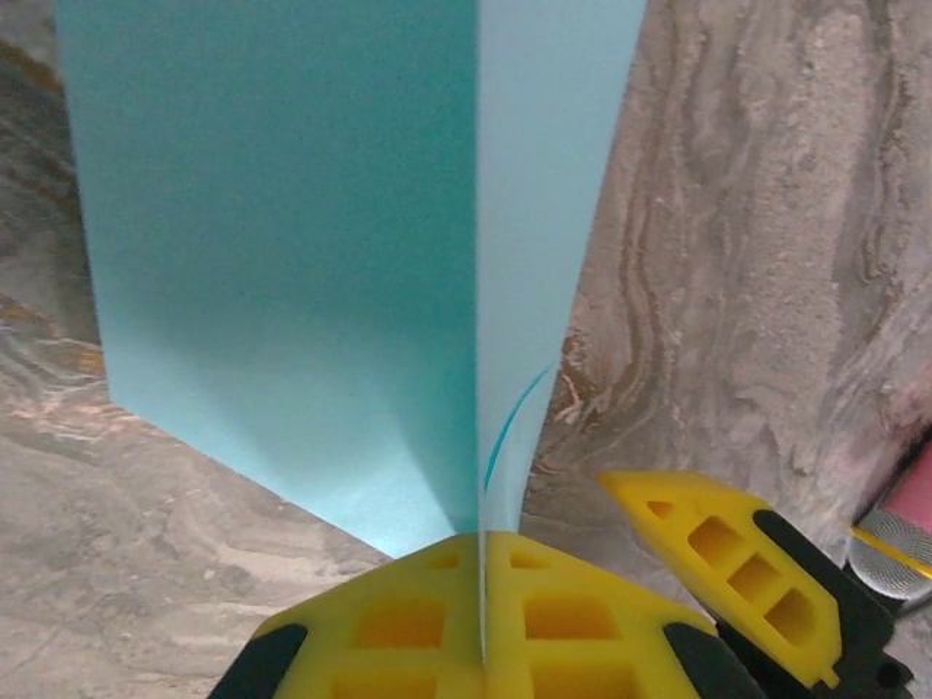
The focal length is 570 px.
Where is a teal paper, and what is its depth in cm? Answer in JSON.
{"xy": [338, 222], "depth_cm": 9.9}
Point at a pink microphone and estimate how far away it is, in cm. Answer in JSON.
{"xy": [891, 542], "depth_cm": 36.2}
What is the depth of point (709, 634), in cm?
6.1
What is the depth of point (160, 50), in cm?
7.7
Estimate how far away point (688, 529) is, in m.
0.142
